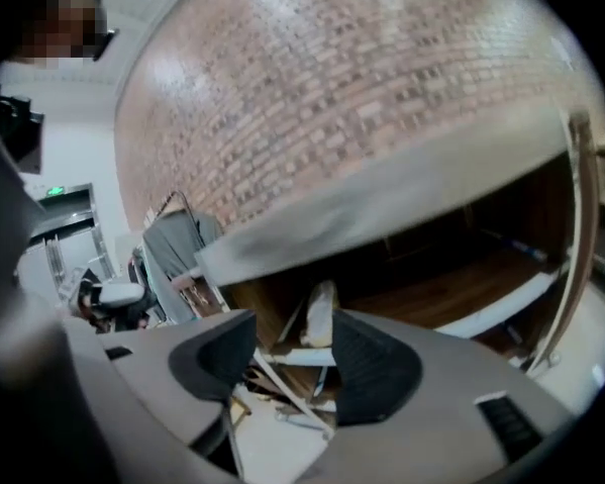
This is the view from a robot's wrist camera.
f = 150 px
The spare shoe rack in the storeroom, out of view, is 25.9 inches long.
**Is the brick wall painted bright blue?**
No, it isn't.

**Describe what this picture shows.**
A wide-angle view past a gripper with dark pads shows a wooden shelf unit with a pale top, a patterned brick wall behind it, and grey clothing hanging on the left.

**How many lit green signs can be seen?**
There is one lit green sign.

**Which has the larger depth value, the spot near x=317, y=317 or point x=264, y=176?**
Point x=264, y=176

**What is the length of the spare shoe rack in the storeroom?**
The spare shoe rack is 25.9 inches long.

